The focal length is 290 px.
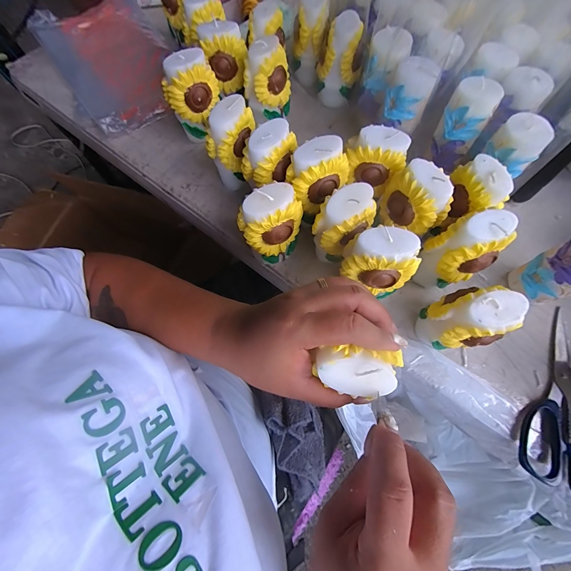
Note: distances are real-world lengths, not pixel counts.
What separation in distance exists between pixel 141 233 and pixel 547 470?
3.014 ft

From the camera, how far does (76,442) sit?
6.18 inches

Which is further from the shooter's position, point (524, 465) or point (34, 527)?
point (524, 465)

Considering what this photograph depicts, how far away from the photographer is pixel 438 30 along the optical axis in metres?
0.356

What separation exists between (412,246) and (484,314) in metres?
0.080

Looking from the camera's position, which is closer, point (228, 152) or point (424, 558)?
point (424, 558)

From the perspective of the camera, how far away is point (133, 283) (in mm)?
265

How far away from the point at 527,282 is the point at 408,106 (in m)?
0.242

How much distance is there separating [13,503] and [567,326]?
48.8cm

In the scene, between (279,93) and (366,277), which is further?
(279,93)

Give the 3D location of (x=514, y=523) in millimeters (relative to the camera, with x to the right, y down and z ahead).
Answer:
(253, 263, 318)

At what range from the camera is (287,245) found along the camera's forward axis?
1.078ft

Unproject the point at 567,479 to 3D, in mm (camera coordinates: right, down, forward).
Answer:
(263, 180, 268)

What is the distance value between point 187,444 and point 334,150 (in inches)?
11.31

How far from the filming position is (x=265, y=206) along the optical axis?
0.904 feet

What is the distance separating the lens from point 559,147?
0.300 m

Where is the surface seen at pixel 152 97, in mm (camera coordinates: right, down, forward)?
(-202, -286, 440)

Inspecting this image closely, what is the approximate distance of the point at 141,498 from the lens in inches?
6.82

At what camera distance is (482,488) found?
0.356 m

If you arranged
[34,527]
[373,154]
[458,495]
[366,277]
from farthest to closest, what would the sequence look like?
1. [458,495]
2. [373,154]
3. [366,277]
4. [34,527]

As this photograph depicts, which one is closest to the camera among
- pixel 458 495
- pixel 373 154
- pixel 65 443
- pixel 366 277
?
pixel 65 443

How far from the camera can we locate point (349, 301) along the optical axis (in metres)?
0.194

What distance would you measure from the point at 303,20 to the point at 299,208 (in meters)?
0.308
